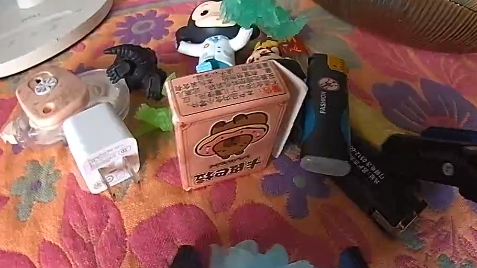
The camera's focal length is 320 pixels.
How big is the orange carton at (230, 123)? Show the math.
Physical size ~ 4.0 cm
Endpoints: (175, 134), (285, 113)
Size in pixels = sqrt((285 - 175)**2 + (134 - 113)**2) = 112 px
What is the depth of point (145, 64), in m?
0.152
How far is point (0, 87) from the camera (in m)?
0.172
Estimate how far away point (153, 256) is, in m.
0.122
